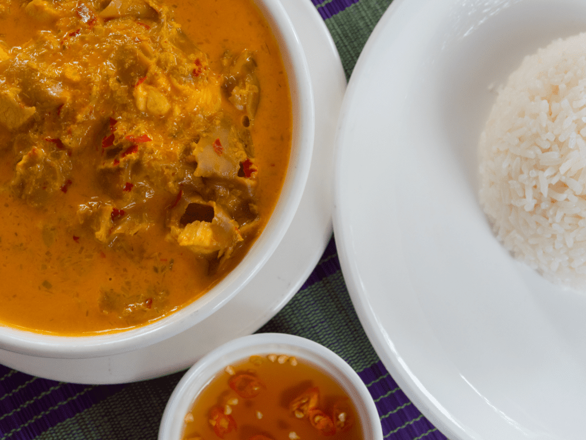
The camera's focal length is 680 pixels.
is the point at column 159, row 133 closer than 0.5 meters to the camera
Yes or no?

Yes

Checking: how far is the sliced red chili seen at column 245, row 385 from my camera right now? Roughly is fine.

0.25 meters

